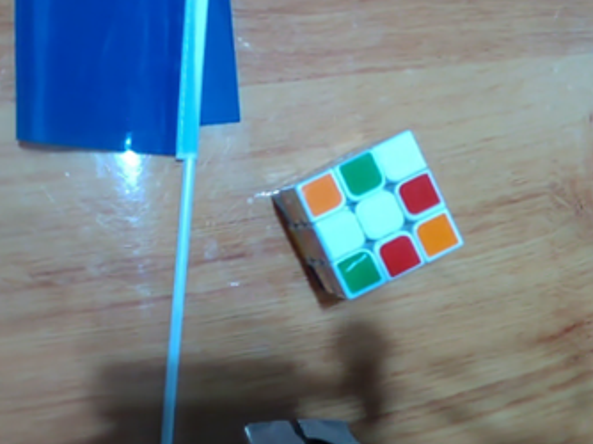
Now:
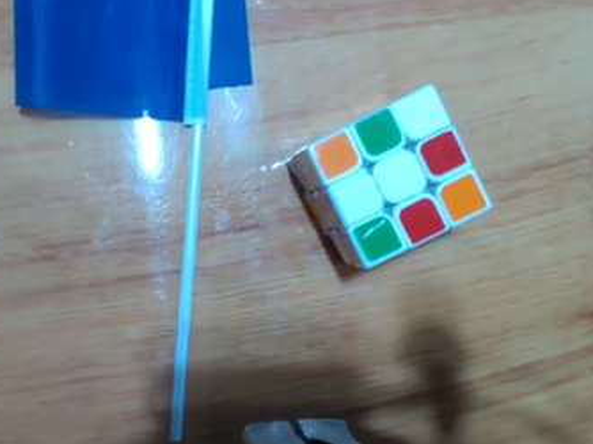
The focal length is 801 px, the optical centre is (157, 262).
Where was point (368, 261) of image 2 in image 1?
[350, 293]
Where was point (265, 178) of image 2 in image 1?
[251, 210]
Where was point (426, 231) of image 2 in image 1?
[404, 266]
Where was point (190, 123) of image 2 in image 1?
[182, 158]
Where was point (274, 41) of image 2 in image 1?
[260, 82]
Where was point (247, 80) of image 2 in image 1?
[235, 118]
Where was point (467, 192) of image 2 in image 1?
[441, 230]
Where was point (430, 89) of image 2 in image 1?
[408, 135]
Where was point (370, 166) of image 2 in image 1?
[353, 204]
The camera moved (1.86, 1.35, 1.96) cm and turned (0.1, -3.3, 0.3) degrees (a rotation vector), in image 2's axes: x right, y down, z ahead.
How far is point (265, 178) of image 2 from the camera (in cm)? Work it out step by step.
In image 1: (251, 210)
Lens distortion: small
Corrected for the turn = (251, 210) rotated by (-0.1, 3.3, -0.3) degrees = (298, 210)
Parallax in x = 298 - 265 = 33 px
Pixels from centre = 298 - 157 = 141 px
Depth = (focal length * move right - pixels from centre * move ahead) / parallax = (801 * 1.86 - 141 * 1.96) / 33 = (1489.86 - 276.36) / 33 = 1213.5 / 33 = 36.8 cm
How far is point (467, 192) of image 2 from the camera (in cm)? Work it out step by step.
In image 1: (441, 230)
Lens distortion: small
Corrected for the turn = (441, 230) rotated by (-0.1, 3.3, -0.3) degrees = (494, 229)
Parallax in y = 229 - 192 = 37 px
Pixels from centre = 229 - 262 = -33 px
Depth = (focal length * move down - pixels from centre * move ahead) / parallax = (801 * 1.35 - (-33) * 1.96) / 37 = (1081.35 - (-64.68)) / 37 = 1146.03 / 37 = 31.0 cm
